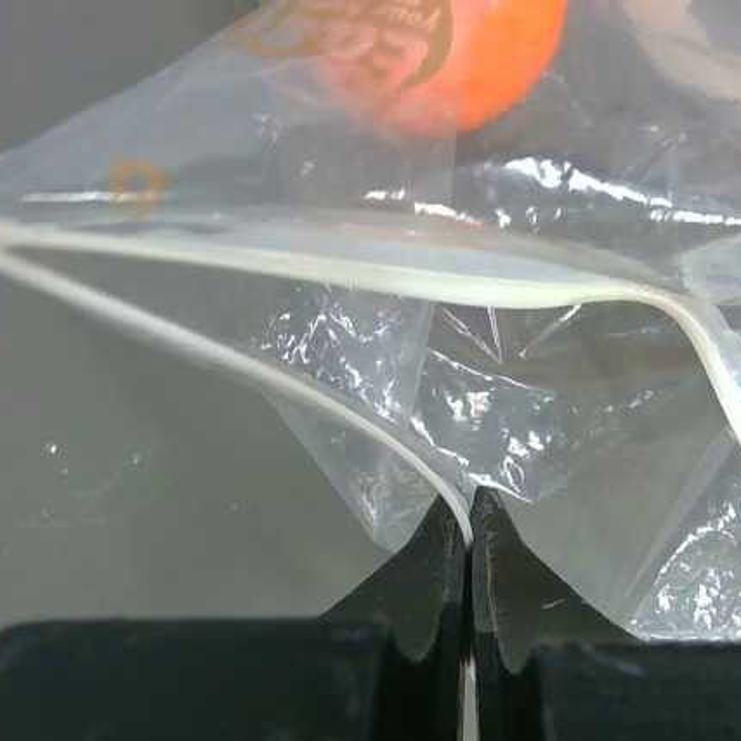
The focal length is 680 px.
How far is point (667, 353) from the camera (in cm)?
23.7
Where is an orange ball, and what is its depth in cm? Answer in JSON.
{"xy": [431, 68], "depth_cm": 20.5}
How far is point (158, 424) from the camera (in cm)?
19.3
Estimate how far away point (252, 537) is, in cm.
20.1
